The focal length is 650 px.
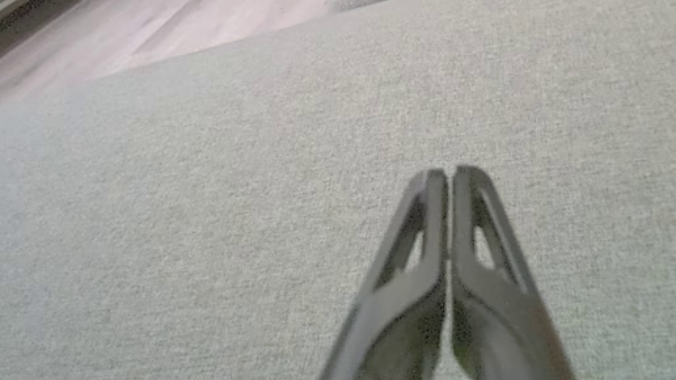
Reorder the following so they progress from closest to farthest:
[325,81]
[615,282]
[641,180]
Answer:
[615,282]
[641,180]
[325,81]

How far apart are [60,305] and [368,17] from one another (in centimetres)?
25.3

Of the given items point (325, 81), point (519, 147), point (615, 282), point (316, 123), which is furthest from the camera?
point (325, 81)

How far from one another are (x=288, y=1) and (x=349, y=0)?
123.3 cm

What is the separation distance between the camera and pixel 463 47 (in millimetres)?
327

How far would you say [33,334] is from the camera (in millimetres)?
284

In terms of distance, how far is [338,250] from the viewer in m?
0.243

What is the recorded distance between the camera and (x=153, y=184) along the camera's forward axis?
1.107 ft

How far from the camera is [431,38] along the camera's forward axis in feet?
1.153

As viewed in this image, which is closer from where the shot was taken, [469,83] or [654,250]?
[654,250]

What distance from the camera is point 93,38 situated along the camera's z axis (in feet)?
7.387

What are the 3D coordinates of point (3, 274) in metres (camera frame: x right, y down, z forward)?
(-0.154, 0.038, 0.330)

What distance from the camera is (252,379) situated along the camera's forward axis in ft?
0.719

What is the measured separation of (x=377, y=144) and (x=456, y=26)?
0.368ft

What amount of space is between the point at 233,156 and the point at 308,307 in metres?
0.119

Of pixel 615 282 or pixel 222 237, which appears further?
pixel 222 237

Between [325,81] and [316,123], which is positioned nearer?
[316,123]

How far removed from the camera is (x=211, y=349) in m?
0.236

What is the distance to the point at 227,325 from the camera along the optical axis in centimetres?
24.1

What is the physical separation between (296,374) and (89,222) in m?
0.166

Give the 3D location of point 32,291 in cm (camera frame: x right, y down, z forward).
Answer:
(-13.2, 4.3, 30.9)

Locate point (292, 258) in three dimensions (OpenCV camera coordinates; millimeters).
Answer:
(-16, 25, 251)

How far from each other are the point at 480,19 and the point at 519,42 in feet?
0.166
